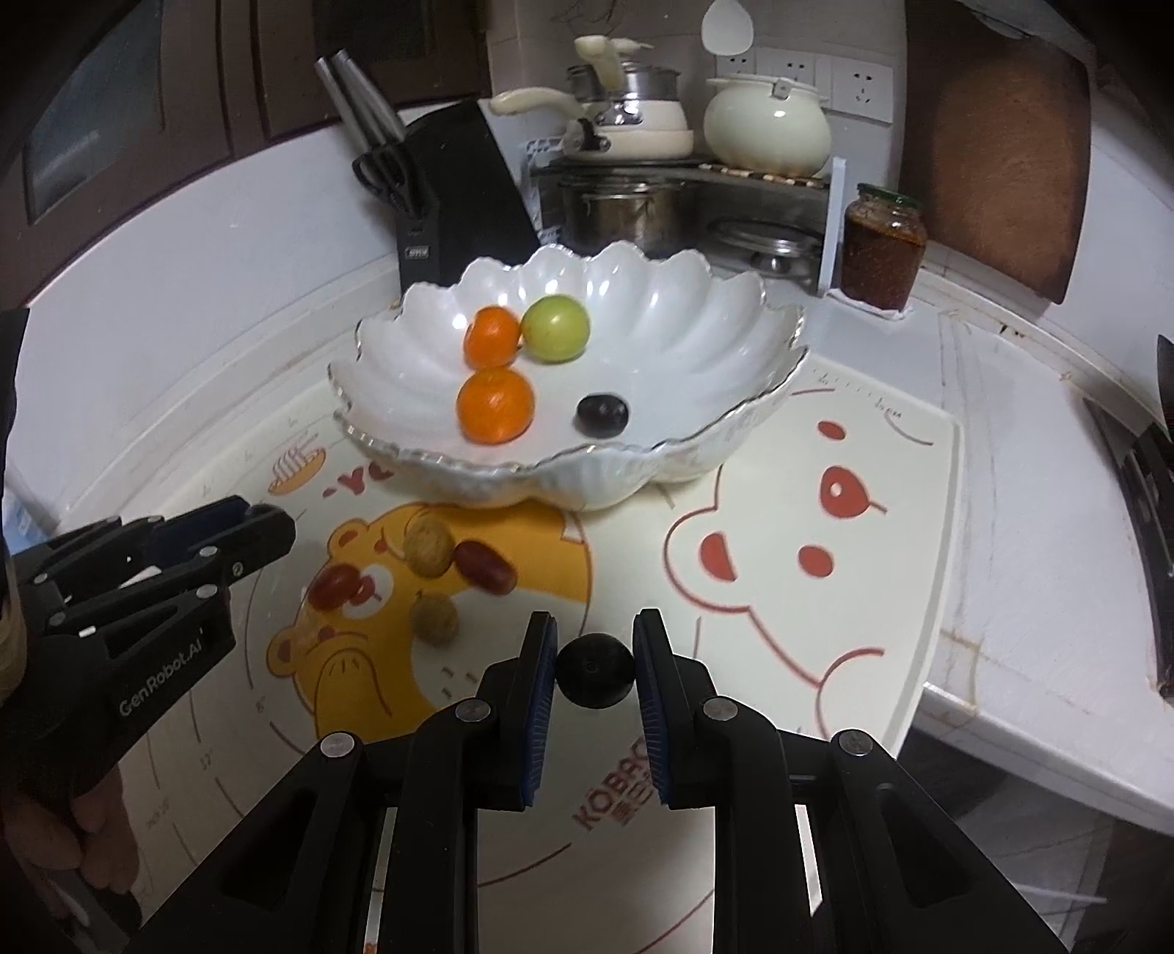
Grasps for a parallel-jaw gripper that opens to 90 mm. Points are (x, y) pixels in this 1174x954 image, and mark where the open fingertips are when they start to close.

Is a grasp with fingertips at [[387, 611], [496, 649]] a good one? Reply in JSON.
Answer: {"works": true}

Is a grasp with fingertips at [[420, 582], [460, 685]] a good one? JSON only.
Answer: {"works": false, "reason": "blocked"}

